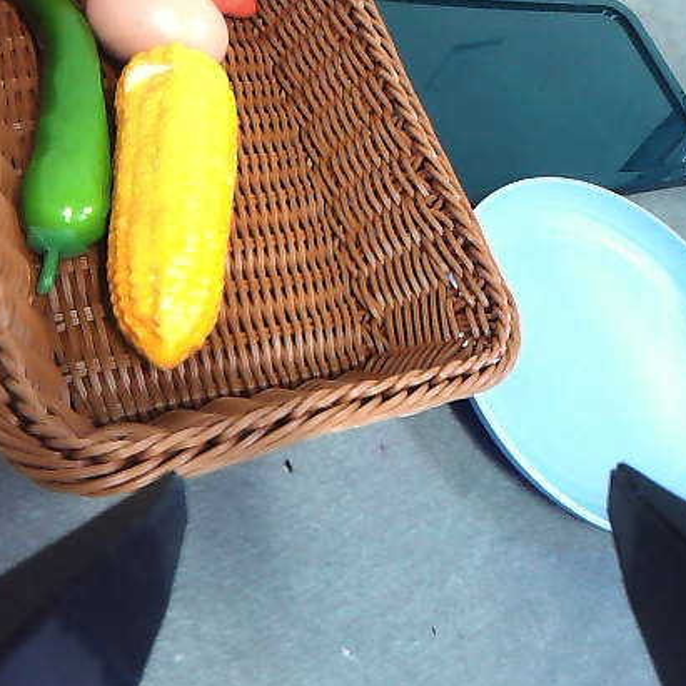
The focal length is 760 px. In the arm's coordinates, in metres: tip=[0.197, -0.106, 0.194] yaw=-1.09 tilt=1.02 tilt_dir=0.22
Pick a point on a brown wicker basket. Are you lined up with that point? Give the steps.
Brown wicker basket: pixel (353, 154)
Going straight down, the gripper lands at: (198, 675)
Gap right in the picture ≈ 0.030 m
Gap up in the picture ≈ 0.220 m
Picture right, in the arm's axes = (cos(yaw), sin(yaw)) = (cos(-1.09), sin(-1.09)) = (0.462, -0.887)
Picture up, in the arm's axes = (-sin(yaw), cos(yaw)) = (0.887, 0.462)
Move = gap right × picture right + gap up × picture up = 0.030 × (0.462, -0.887) + 0.220 × (0.887, 0.462) = (0.209, 0.075) m
Goal = tip + move = (0.197, -0.106) + (0.209, 0.075) = (0.406, -0.031) m
Length of the move = √(0.209² + 0.075²) = 0.222 m
Lined up (within 0.02 m)? 0.222 ≥ 0.02, so no
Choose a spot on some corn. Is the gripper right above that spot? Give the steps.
Corn: pixel (174, 197)
Going straight down, the gripper lands at: (198, 675)
Gap right in the picture ≈ -0.044 m
Gap up in the picture ≈ 0.143 m
Picture right, in the arm's axes = (cos(yaw), sin(yaw)) = (cos(-1.09), sin(-1.09)) = (0.462, -0.887)
Picture up, in the arm's axes = (-sin(yaw), cos(yaw)) = (0.887, 0.462)
Move = gap right × picture right + gap up × picture up = -0.044 × (0.462, -0.887) + 0.143 × (0.887, 0.462) = (0.107, 0.105) m
Goal = tip + move = (0.197, -0.106) + (0.107, 0.105) = (0.304, -0.001) m
Length of the move = √(0.107² + 0.105²) = 0.150 m
Lined up (within 0.02 m)? 0.150 ≥ 0.02, so no
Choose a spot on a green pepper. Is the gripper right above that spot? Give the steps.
Green pepper: pixel (72, 124)
Going straight down, the gripper lands at: (198, 675)
Gap right in the picture ≈ -0.085 m
Gap up in the picture ≈ 0.176 m
Picture right, in the arm's axes = (cos(yaw), sin(yaw)) = (cos(-1.09), sin(-1.09)) = (0.462, -0.887)
Picture up, in the arm's axes = (-sin(yaw), cos(yaw)) = (0.887, 0.462)
Move = gap right × picture right + gap up × picture up = -0.085 × (0.462, -0.887) + 0.176 × (0.887, 0.462) = (0.117, 0.157) m
Goal = tip + move = (0.197, -0.106) + (0.117, 0.157) = (0.314, 0.051) m
Length of the move = √(0.117² + 0.157²) = 0.196 m
Lined up (within 0.02 m)? 0.196 ≥ 0.02, so no
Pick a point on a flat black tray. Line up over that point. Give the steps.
Flat black tray: pixel (539, 72)
Going straight down, the gripper lands at: (198, 675)
Gap right in the picture ≈ 0.167 m
Gap up in the picture ≈ 0.376 m
Picture right, in the arm's axes = (cos(yaw), sin(yaw)) = (cos(-1.09), sin(-1.09)) = (0.462, -0.887)
Picture up, in the arm's axes = (-sin(yaw), cos(yaw)) = (0.887, 0.462)
Move = gap right × picture right + gap up × picture up = 0.167 × (0.462, -0.887) + 0.376 × (0.887, 0.462) = (0.411, 0.026) m
Goal = tip + move = (0.197, -0.106) + (0.411, 0.026) = (0.608, -0.080) m
Length of the move = √(0.411² + 0.026²) = 0.412 m
Lined up already (within 0.02 m)? 0.412 ≥ 0.02, so no
